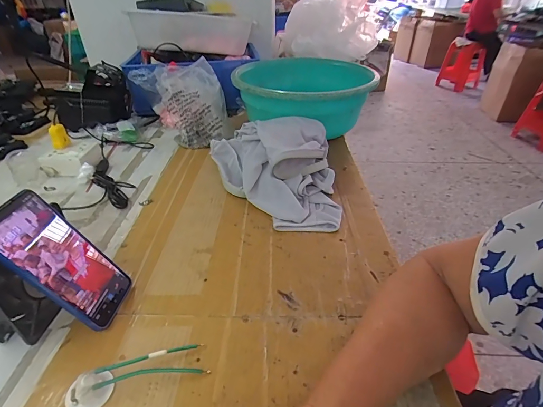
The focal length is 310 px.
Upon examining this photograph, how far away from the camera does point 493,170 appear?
2.330m

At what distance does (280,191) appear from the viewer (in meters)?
0.560

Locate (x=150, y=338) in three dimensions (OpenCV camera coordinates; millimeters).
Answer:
(-138, 153, 356)

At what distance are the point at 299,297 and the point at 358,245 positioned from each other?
0.137 metres

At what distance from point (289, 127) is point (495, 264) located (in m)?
0.458

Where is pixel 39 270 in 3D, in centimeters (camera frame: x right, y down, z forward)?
(-23.7, 6.9, 32.1)

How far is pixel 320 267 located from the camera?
17.45 inches

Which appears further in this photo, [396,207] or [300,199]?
[396,207]

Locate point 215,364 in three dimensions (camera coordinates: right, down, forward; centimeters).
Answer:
(-5.9, 16.9, 32.9)

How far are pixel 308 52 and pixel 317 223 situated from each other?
94.6 cm

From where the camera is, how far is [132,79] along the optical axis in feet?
2.936

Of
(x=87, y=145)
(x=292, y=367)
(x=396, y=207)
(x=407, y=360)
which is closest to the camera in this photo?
(x=407, y=360)

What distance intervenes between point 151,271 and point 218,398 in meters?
0.203

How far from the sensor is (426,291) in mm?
316

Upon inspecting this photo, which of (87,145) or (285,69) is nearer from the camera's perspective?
(87,145)

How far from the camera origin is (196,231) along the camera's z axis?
0.514 meters

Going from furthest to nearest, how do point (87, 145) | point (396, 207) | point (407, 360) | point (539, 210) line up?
point (396, 207) → point (87, 145) → point (407, 360) → point (539, 210)

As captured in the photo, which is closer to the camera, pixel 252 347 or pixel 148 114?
pixel 252 347

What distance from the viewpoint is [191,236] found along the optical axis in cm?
50.0

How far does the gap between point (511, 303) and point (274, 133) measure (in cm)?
47.5

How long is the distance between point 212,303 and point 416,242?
5.045 ft

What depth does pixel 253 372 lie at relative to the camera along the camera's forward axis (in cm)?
32.3

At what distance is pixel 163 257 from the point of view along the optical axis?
0.461 meters
